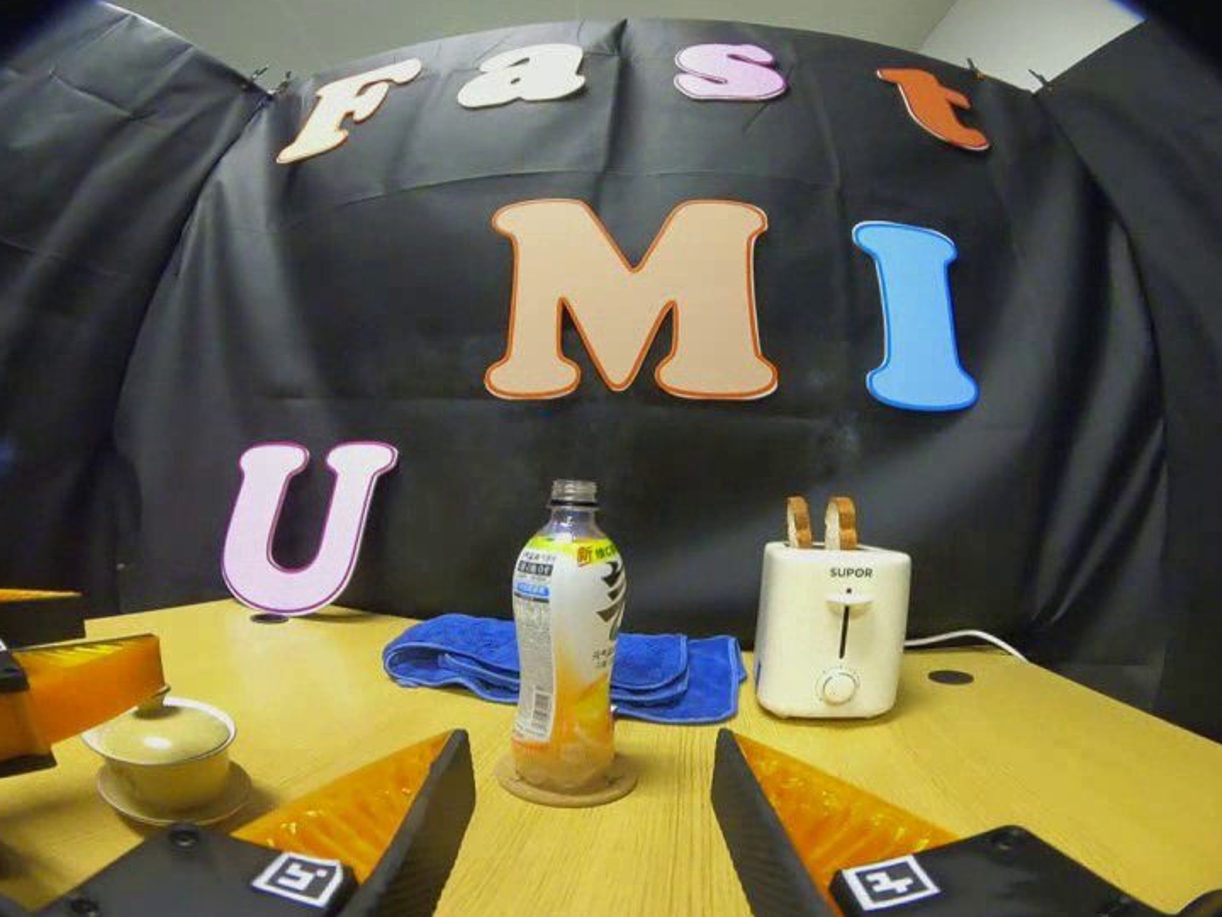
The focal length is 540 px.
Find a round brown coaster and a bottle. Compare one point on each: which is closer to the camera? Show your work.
Round brown coaster: at (616, 781), depth ≈ 31.6 cm
Bottle: at (572, 581), depth ≈ 27.8 cm
Comparison: 27.8 < 31.6
Closer to the camera: bottle
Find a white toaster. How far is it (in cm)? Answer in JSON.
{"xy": [835, 590], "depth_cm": 40.5}
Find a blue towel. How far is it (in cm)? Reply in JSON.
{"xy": [678, 680], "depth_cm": 48.8}
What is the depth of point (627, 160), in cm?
66.9
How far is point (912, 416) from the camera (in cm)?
60.2
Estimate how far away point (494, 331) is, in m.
0.687
